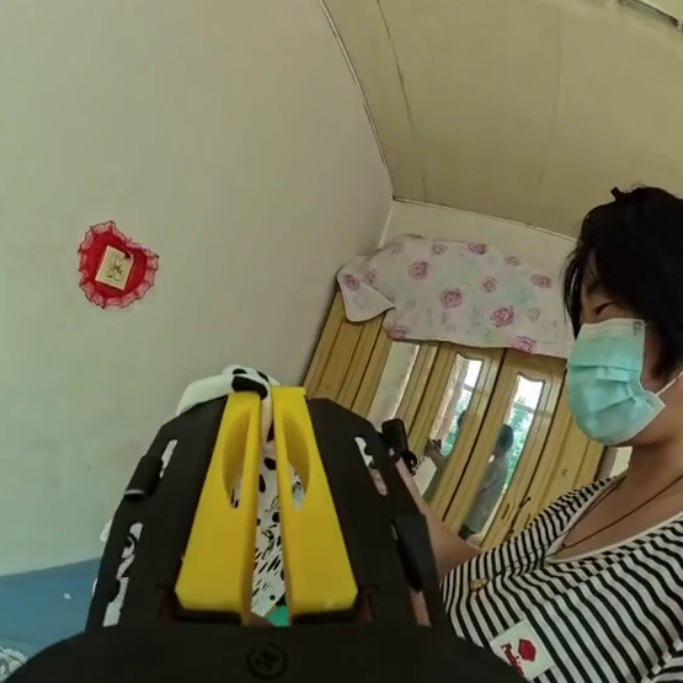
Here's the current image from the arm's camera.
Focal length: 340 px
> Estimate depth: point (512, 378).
Approximately 1645 millimeters
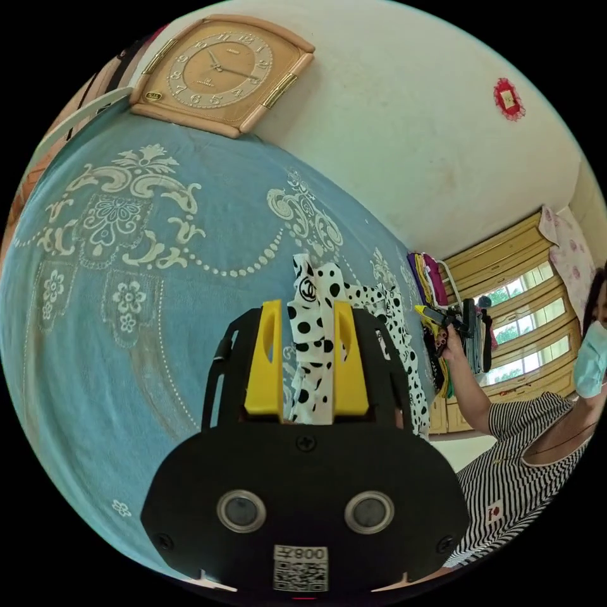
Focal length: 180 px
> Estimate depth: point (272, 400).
Approximately 64 millimeters
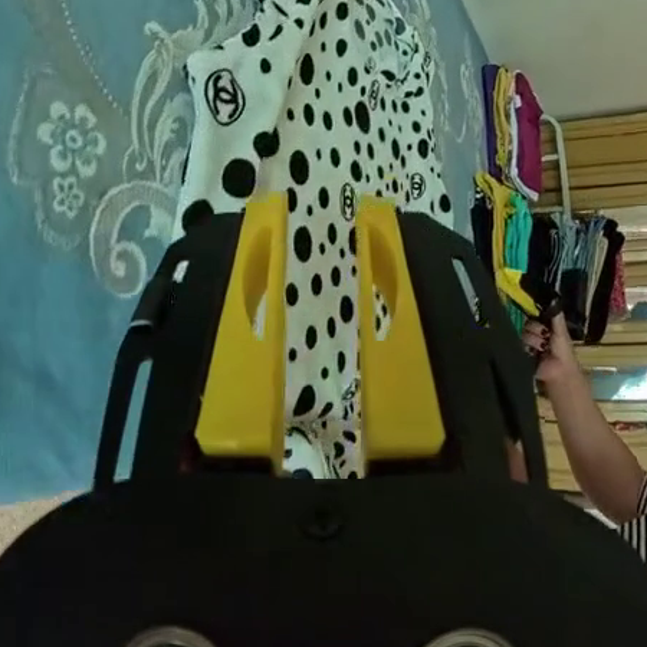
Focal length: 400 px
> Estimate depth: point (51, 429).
Approximately 152 millimeters
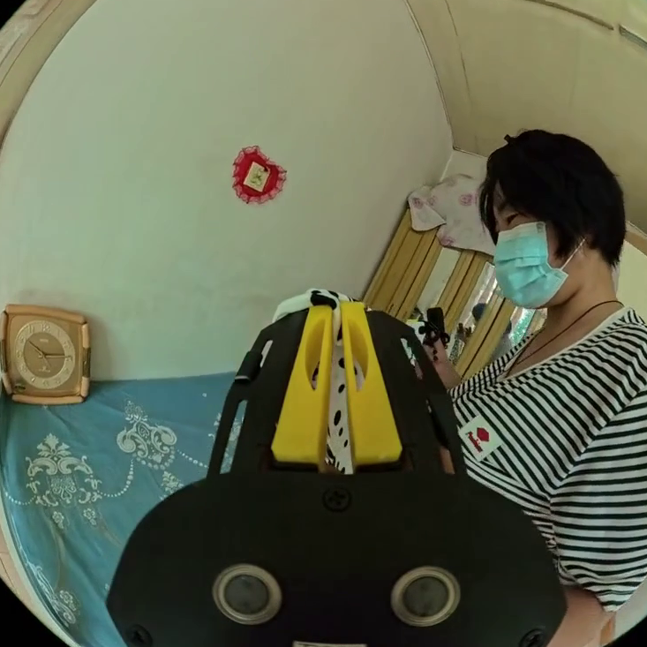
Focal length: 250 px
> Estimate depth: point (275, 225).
Approximately 1034 millimeters
